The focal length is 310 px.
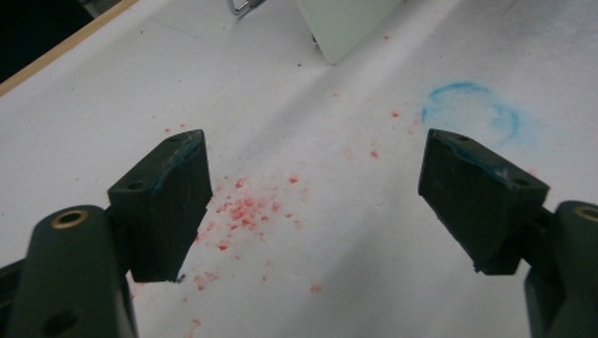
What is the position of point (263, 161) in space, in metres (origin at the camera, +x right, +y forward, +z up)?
(-0.021, 0.182, 0.005)

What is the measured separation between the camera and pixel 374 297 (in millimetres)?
127

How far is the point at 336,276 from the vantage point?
0.136 m

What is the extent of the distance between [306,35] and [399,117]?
0.366ft

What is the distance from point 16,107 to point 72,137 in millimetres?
113

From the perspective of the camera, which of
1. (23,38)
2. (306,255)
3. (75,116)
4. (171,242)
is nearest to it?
(171,242)

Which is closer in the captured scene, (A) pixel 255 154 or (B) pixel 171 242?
(B) pixel 171 242

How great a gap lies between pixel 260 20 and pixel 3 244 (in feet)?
0.828

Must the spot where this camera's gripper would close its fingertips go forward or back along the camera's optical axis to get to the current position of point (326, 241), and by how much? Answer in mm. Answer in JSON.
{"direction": "forward", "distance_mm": 38}

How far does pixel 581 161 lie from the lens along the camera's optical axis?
135 mm

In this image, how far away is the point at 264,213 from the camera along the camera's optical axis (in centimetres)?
16.3

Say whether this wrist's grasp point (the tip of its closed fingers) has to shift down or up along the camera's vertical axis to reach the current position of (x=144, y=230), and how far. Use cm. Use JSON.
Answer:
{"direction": "down", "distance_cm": 2.0}

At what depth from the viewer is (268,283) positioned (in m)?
0.142

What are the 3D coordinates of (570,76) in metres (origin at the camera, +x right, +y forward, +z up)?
(0.142, 0.159, 0.049)

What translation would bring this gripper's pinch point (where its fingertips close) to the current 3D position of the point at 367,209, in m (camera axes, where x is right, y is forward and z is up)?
(0.028, 0.041, -0.024)

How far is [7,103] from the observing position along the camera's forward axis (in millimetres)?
310

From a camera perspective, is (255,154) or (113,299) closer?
(113,299)

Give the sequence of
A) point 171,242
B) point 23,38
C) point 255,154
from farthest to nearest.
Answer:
point 23,38, point 255,154, point 171,242

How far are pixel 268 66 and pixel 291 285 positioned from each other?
16.0 centimetres

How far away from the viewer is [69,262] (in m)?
0.059

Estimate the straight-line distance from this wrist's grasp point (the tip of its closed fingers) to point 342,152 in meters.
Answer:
0.066

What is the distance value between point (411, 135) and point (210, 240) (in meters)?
0.121

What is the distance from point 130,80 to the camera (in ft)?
0.896

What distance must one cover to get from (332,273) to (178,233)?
0.246 feet

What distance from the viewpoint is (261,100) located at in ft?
0.695

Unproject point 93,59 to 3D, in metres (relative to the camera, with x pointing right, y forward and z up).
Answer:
(-0.213, 0.315, 0.114)

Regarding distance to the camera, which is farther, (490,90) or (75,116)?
(75,116)
